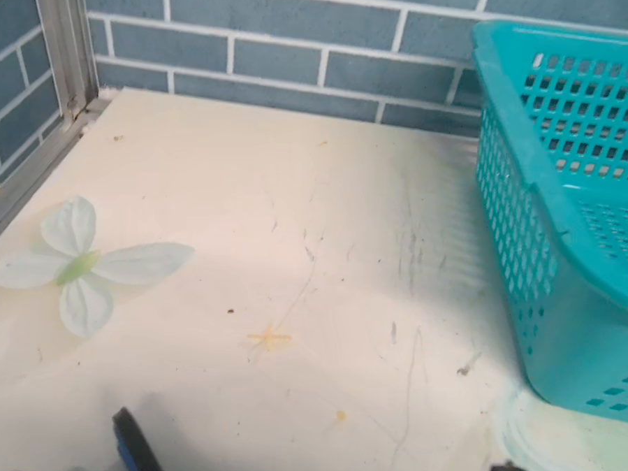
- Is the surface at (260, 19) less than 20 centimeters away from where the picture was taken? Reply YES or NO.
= NO
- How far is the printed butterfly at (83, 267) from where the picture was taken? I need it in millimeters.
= 275
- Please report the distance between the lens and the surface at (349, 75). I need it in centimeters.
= 45.4
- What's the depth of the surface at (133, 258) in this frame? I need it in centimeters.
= 28.6
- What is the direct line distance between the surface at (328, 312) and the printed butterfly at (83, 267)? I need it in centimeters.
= 15.1
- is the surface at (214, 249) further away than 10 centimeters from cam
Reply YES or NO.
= YES
